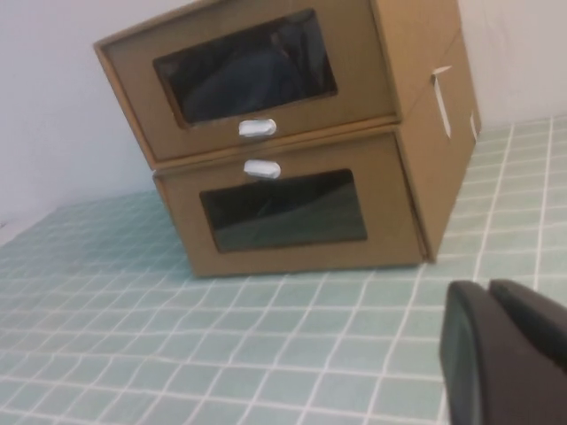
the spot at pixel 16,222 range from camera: 44.0 in.
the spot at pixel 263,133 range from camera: 18.6 in.
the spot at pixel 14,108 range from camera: 40.0 in.
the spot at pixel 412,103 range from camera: 17.8 in.
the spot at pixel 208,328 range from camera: 20.2 in.
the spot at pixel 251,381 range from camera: 16.6 in.
